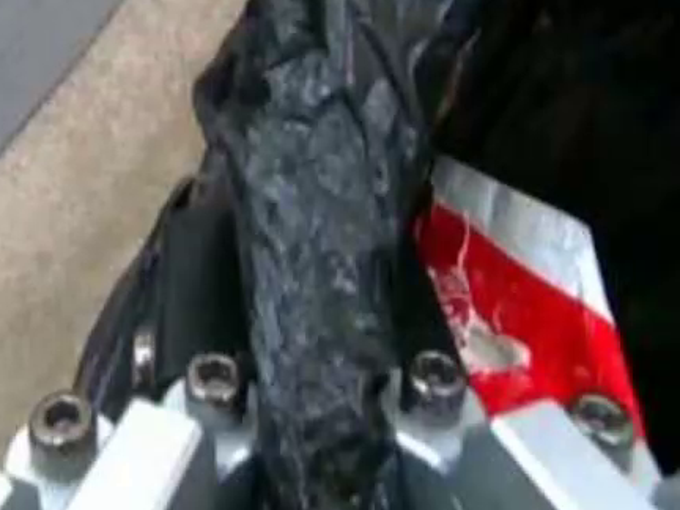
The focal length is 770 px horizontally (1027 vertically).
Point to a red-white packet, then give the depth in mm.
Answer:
[520, 307], 239 mm

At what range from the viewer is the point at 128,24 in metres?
0.561

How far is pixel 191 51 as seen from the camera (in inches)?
22.26

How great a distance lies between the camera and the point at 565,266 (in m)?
0.252

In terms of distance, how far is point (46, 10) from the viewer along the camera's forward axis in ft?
1.569

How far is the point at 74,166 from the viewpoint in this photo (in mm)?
504

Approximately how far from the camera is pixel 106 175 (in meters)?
0.506
